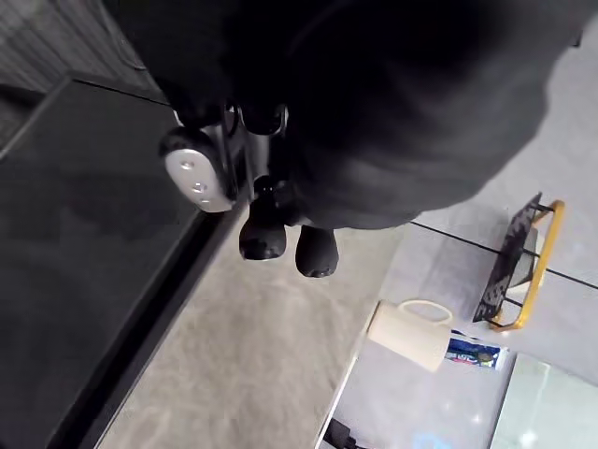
**Question:** Out of point (x=288, y=205) and point (x=49, y=204), which one is the farther away?
**Answer:** Point (x=49, y=204)

**Question:** depth from camera for point (x=15, y=421)
**Answer:** Roughly 23 cm

**Question:** Which of point (x=551, y=110) and point (x=244, y=181) is at the front, depth-wise?
**Answer:** Point (x=244, y=181)

**Question:** Could you work out the distance between point (x=244, y=181) and point (x=551, y=110)?
**Answer:** Roughly 99 cm

**Question:** Depth ordering question: point (x=234, y=123) in front of point (x=484, y=135) relative to the camera?
**Answer:** No

